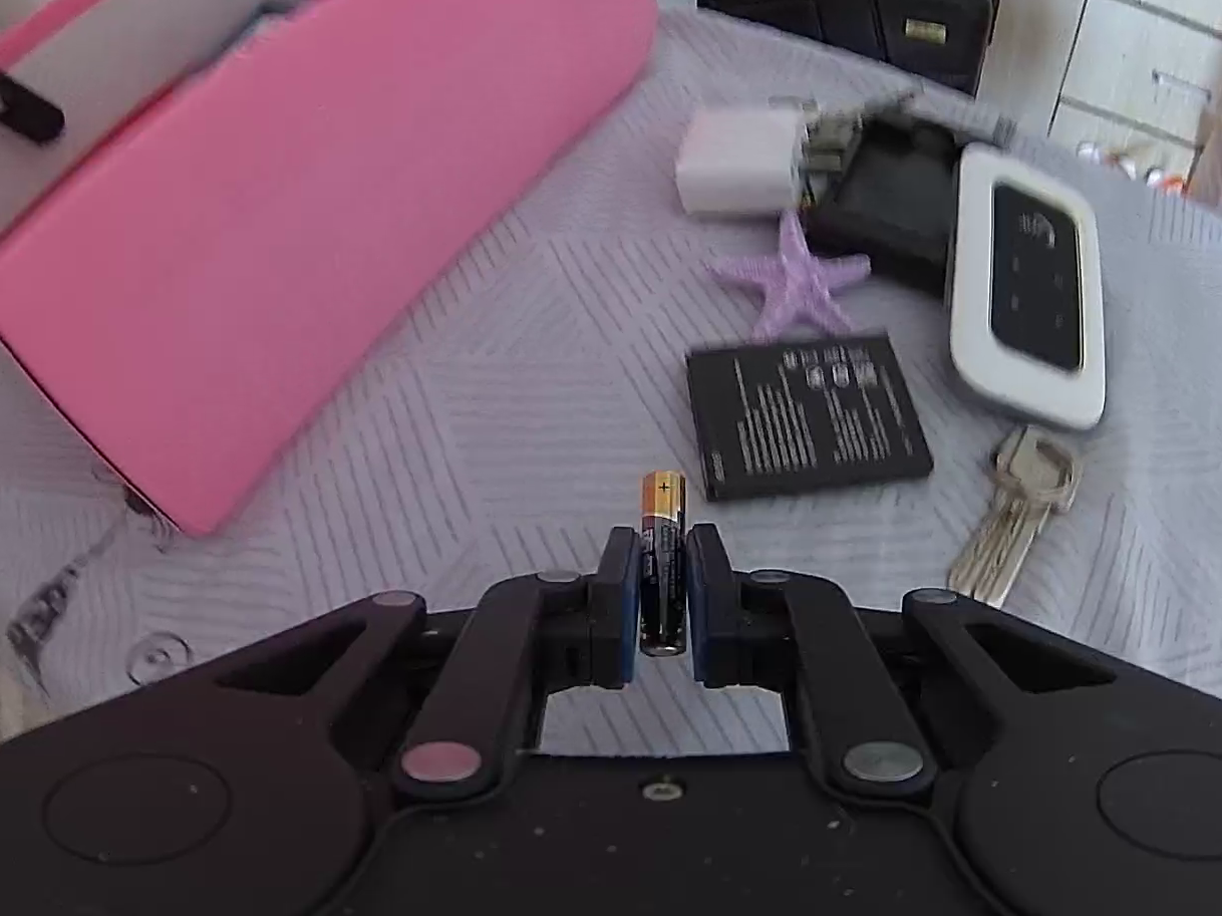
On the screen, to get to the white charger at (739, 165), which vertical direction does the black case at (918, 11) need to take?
down
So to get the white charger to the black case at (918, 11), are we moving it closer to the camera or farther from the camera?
farther
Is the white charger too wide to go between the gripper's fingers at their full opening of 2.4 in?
nope
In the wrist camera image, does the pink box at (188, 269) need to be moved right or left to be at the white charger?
right
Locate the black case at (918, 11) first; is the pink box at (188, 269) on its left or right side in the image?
left
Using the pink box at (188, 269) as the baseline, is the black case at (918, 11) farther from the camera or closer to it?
farther
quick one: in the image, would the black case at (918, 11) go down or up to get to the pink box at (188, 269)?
down
